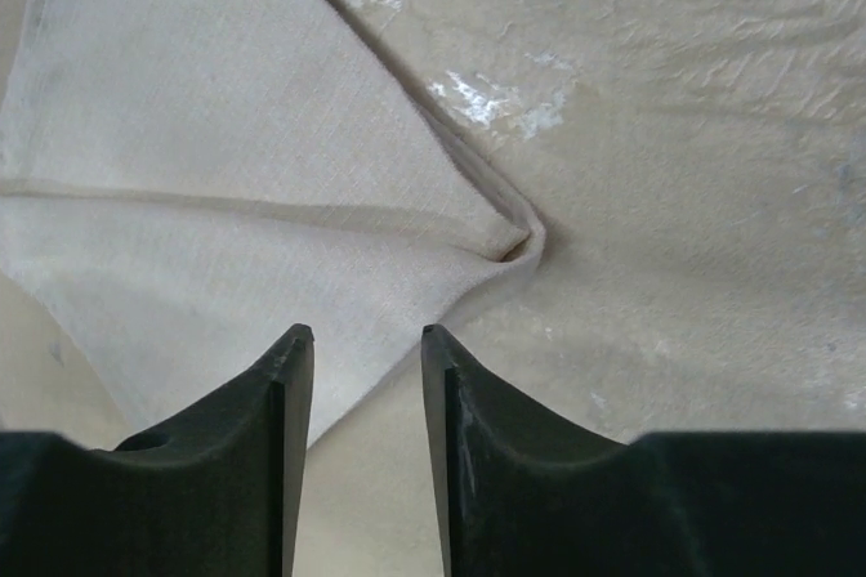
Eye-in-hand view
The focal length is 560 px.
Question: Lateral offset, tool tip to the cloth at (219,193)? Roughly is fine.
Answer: 7 cm left

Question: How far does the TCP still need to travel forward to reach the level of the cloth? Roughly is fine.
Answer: 10 cm

